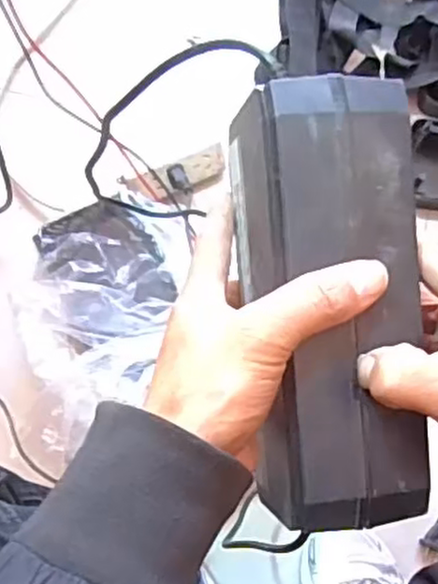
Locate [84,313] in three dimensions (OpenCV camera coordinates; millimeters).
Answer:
(-142, 27, 762)

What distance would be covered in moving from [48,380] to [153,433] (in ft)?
1.580

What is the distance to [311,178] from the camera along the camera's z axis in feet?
1.069

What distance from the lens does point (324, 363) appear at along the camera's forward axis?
32.5cm

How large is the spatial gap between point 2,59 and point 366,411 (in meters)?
0.720

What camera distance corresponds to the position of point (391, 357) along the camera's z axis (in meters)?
0.294

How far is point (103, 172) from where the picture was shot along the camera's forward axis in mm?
832

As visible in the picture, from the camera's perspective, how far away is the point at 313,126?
0.327 meters

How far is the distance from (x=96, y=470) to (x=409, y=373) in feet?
0.453

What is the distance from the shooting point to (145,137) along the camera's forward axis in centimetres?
82.8

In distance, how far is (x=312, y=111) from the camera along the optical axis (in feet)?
1.068

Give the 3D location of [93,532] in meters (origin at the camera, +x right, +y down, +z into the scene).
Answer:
(-0.051, 0.097, 0.273)

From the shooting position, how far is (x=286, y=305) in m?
0.306

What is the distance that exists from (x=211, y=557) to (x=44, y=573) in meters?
0.525

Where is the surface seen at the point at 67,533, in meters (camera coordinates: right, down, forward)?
(-0.061, 0.098, 0.275)

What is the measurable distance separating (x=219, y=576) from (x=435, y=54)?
667mm

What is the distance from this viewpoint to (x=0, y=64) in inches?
34.93
